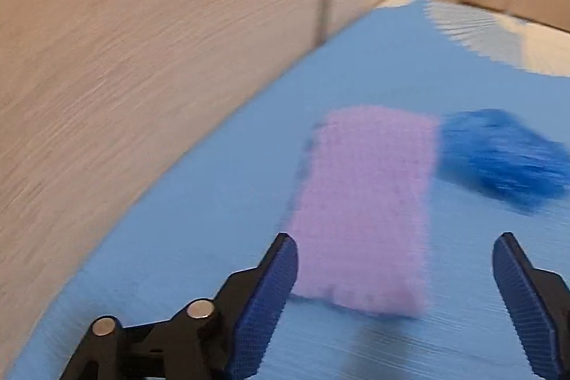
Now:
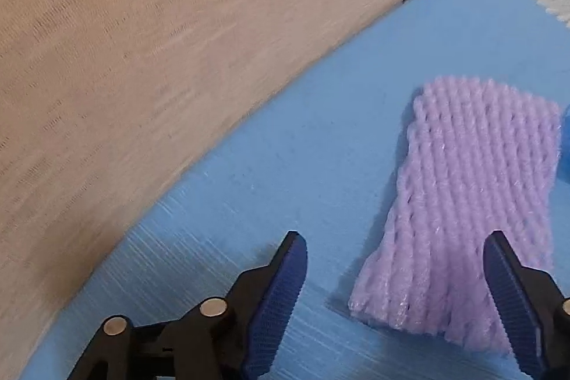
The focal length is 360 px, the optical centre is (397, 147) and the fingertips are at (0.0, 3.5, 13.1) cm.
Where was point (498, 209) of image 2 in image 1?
[381, 208]
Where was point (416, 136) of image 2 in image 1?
[315, 159]
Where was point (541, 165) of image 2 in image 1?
[419, 169]
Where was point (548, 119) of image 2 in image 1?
[427, 131]
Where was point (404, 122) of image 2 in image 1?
[306, 148]
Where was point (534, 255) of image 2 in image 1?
[410, 240]
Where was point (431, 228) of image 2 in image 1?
[325, 227]
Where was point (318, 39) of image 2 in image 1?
[232, 92]
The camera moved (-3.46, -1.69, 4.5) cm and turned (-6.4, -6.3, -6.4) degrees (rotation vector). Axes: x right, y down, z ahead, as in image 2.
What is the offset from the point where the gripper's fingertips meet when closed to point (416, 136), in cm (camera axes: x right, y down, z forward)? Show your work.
Match in image 1: (315, 159)
Lens distortion: small
Corrected for the turn = (315, 159) rotated by (6.4, 6.3, 6.4) degrees = (357, 112)
Parallax in x = 357 - 416 = -59 px
Pixels from centre = 357 - 397 = -40 px
Depth = (focal length × move right - pixels from centre × move ahead) / parallax = (360 × (-3.46) - (-40) × 4.5) / (-59) = (-1245.6 - (-180)) / (-59) = -1065.6 / (-59) = 18.1 cm
Right of the camera = (x - centre x) × depth / focal length = (416 - 397) × 18.1 / 360 = 1.0 cm
Down from the camera = (y - centre y) × depth / focal length = (136 - 147) × 18.1 / 360 = -0.6 cm
From the fingertips = (right, down, depth) - fingertips = (1.0, -0.6, 18.1) - (0.0, 3.5, 13.1) = (1.0, -4.1, 5.0) cm
Between the fingers? no
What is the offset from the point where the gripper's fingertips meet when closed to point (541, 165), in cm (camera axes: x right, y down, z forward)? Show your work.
Match in image 1: (419, 169)
Lens distortion: too large to triangulate
Estimated depth ≈ 16.9 cm
Right of the camera ≈ 7.2 cm
Down from the camera ≈ 0.9 cm
From the fingertips = (right, down, depth) - fingertips = (7.2, 0.9, 16.9) - (0.0, 3.5, 13.1) = (7.2, -2.6, 3.8) cm
Between the fingers? no
